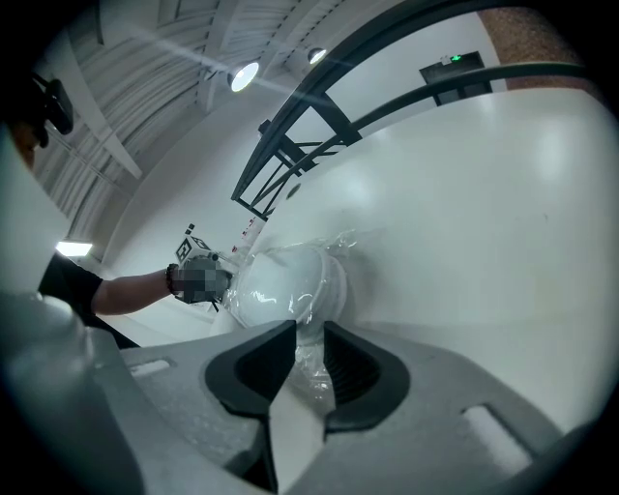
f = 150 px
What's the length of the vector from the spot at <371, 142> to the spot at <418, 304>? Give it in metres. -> roughly 0.290 m
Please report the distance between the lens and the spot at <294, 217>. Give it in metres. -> 0.311 m.
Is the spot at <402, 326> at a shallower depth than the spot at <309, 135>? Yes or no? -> Yes
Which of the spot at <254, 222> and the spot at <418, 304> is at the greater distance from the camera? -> That would be the spot at <254, 222>.
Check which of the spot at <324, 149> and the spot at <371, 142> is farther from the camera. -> The spot at <324, 149> is the farther one.
